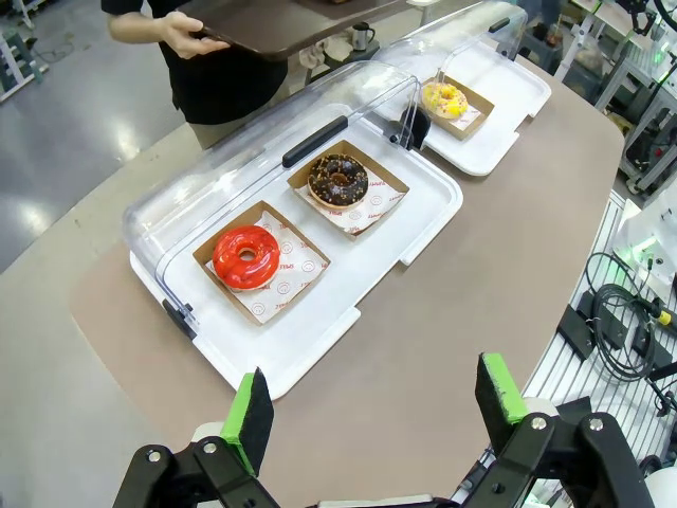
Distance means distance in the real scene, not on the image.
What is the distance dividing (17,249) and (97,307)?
5.082 ft

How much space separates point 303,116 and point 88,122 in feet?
6.850

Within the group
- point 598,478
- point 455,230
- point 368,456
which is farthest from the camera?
point 455,230

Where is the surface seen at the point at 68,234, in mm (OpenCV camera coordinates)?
(-1262, -118, 1482)

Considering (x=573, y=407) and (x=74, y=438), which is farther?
(x=74, y=438)

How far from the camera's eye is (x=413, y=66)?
0.509 meters

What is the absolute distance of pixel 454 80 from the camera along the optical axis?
73.0 cm

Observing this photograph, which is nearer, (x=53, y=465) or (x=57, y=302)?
(x=53, y=465)

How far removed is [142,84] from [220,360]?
7.195ft

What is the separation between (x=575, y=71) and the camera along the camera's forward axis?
1.986 m

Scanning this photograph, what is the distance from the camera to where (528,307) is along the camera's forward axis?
21.43 inches

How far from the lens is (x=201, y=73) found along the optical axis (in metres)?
0.684

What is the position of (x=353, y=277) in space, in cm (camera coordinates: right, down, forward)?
(2.2, 2.5, 52.9)

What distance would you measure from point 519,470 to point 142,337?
50.9 centimetres

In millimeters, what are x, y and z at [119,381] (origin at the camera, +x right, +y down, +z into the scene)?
(-296, 165, 442)

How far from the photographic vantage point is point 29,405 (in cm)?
111.7

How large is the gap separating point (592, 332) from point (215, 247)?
74.6 cm

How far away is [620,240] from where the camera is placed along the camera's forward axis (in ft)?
2.647

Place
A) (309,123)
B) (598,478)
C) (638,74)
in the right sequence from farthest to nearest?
(638,74) → (309,123) → (598,478)

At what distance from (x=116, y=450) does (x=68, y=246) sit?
936mm

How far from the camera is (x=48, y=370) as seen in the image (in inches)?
47.22

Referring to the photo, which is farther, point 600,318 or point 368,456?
point 600,318

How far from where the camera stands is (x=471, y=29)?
1.815 ft
